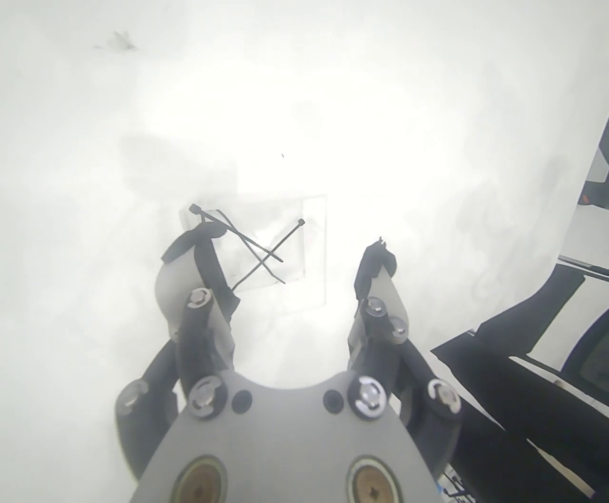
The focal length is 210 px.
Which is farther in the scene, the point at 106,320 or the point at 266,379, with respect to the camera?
the point at 266,379

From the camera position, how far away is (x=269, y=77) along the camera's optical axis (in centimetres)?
14.6

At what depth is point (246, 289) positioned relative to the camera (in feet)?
0.649

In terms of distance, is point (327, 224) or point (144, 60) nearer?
point (144, 60)

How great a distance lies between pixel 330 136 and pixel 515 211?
0.278m

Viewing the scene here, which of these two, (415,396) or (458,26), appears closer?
(415,396)

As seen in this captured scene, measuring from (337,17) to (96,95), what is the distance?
0.531 feet

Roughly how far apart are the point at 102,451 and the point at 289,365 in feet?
0.669

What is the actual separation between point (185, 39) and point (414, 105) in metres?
0.178

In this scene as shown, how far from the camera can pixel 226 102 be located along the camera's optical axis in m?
0.144

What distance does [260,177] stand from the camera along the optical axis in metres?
0.166

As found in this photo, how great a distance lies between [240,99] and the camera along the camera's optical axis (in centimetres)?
14.5

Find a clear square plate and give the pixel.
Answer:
(315,247)

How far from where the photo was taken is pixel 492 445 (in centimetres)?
51.7

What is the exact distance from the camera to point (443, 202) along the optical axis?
0.758ft

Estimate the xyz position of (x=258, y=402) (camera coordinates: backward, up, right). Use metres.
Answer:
(-0.056, -0.040, -0.009)

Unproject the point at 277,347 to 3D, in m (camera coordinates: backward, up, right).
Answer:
(-0.235, -0.108, -0.018)

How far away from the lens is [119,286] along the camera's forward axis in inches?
6.44
